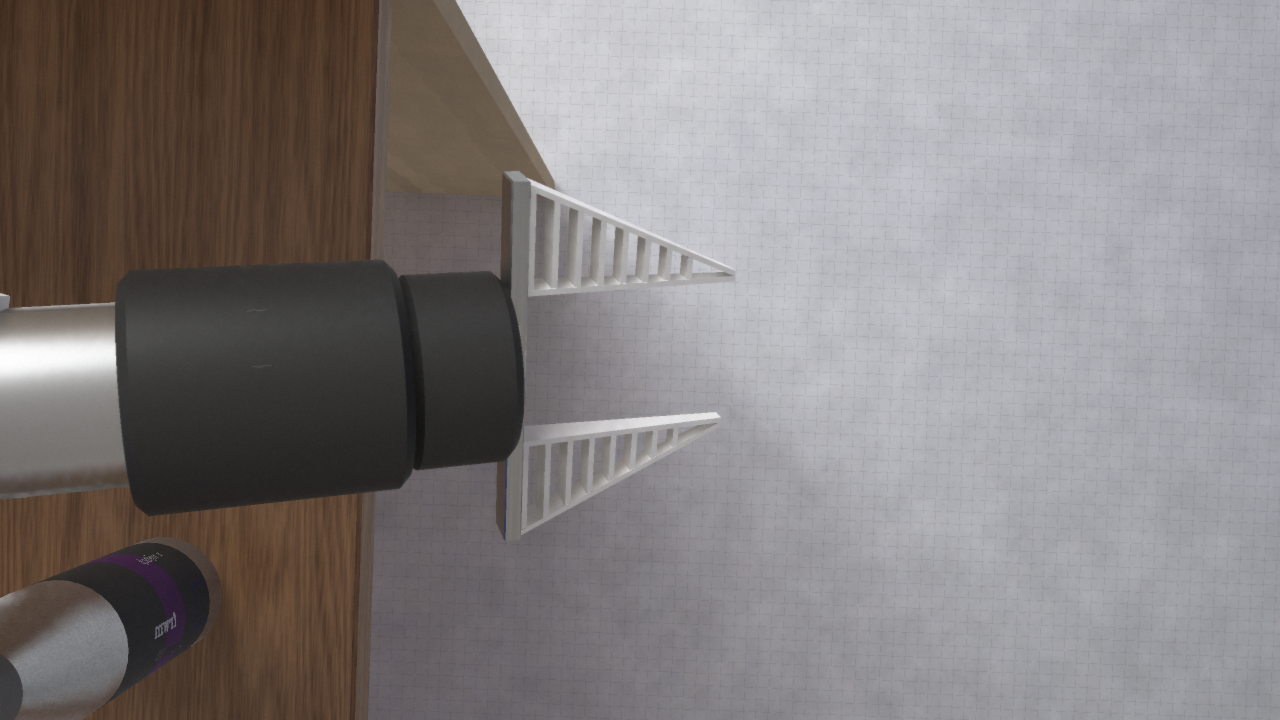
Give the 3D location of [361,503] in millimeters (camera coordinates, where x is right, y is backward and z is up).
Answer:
(-128, -523, -66)

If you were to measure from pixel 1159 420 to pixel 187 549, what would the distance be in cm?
122.9

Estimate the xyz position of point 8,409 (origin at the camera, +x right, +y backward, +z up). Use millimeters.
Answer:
(-164, -296, -13)

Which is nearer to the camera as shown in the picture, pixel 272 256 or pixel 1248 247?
pixel 272 256

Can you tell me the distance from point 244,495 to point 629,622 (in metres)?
1.128

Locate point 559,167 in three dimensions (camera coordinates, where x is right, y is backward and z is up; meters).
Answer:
(-0.099, -1.402, 0.237)

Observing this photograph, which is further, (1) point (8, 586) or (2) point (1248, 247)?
(2) point (1248, 247)

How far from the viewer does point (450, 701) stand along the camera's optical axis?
1.412 meters

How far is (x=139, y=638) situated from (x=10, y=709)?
0.069 metres

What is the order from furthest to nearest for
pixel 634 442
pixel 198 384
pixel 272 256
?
pixel 272 256 → pixel 634 442 → pixel 198 384

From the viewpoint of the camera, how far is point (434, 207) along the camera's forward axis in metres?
1.403

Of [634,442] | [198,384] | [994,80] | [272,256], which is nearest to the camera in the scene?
[198,384]

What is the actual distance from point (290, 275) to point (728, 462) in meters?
1.110

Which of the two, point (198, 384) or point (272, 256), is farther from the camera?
point (272, 256)

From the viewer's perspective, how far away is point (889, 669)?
1.410 metres

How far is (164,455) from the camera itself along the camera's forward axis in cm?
30.4

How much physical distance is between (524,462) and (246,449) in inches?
3.79

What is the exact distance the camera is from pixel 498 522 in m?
0.391

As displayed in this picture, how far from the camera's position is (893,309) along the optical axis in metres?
1.403

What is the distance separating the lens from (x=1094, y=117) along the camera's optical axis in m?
1.399

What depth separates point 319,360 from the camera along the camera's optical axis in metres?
0.314

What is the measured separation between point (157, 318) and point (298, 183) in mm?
226

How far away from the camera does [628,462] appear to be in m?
0.395
